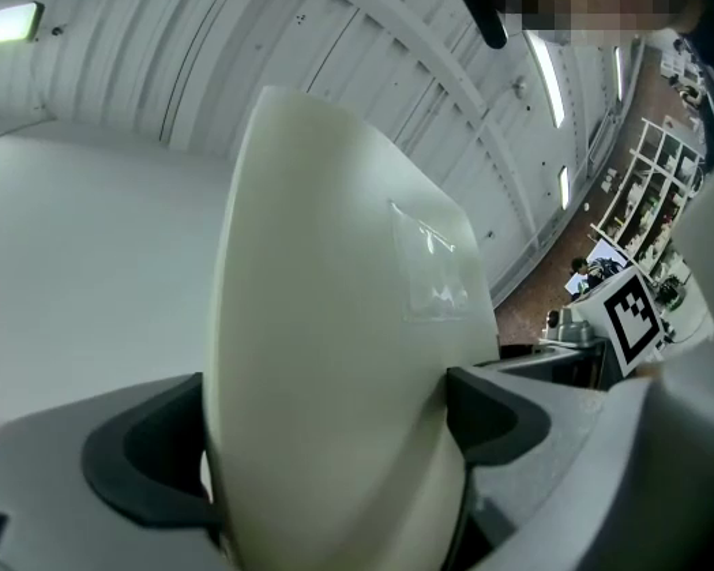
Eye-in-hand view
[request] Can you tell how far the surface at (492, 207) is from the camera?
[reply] 2.48m
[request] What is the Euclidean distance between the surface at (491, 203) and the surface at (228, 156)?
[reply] 2.97m
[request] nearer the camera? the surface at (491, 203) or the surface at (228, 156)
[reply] The surface at (228, 156)
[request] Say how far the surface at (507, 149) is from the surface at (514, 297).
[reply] 4.24m
